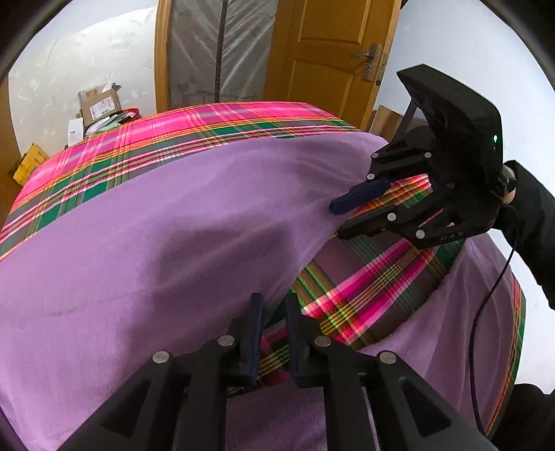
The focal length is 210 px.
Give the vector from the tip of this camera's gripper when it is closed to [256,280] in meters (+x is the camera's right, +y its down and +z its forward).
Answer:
(-0.012, -0.010, 0.009)

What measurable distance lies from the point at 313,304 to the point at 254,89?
1.734 meters

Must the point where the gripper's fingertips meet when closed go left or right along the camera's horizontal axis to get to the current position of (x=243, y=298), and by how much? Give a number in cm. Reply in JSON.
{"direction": "left", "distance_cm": 2.0}

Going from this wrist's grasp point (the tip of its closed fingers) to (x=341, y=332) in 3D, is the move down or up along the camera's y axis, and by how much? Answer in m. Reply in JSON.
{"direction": "down", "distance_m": 0.024}

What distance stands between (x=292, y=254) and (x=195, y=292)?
0.243 ft

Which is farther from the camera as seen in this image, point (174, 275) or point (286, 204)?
point (286, 204)

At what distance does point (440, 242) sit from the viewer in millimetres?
119

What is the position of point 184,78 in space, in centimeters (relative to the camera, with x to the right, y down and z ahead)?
(-61.0, -109.6, 100.3)

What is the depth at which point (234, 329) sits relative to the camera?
3.39 inches

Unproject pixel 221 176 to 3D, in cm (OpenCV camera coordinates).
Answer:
(-5.4, -6.7, 20.1)

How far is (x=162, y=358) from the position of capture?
62mm

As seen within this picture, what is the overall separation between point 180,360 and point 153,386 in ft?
0.065

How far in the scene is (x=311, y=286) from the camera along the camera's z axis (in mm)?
147

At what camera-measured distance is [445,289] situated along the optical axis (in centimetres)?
13.7

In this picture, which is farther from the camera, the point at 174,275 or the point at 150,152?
the point at 150,152

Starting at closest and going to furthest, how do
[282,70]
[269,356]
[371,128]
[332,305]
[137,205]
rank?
1. [269,356]
2. [332,305]
3. [137,205]
4. [371,128]
5. [282,70]

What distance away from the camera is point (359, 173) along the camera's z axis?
25.5cm

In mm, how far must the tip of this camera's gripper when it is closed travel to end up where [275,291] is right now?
7

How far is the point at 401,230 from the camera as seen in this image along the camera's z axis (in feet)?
0.459

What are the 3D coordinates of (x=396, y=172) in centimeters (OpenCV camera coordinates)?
(11.0, -6.4, 16.2)

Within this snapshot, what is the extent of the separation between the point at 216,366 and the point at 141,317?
0.239ft

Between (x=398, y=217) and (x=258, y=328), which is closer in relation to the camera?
(x=258, y=328)

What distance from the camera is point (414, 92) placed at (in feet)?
0.342

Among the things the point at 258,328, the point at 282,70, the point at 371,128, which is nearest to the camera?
the point at 258,328

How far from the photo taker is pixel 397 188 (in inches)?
10.26

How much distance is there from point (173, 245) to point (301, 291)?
9.8 centimetres

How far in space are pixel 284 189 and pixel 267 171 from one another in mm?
32
